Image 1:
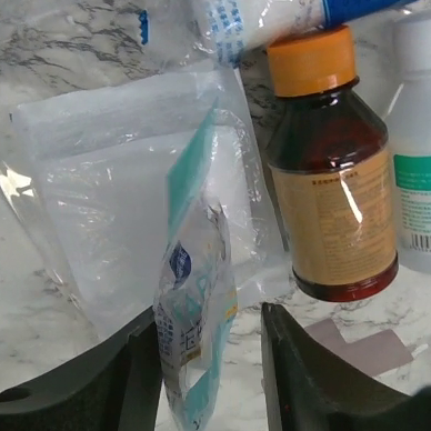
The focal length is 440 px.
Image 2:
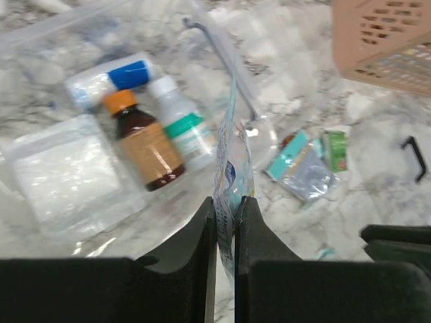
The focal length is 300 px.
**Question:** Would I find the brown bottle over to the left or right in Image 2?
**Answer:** Left

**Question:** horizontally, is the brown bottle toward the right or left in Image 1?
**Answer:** Right

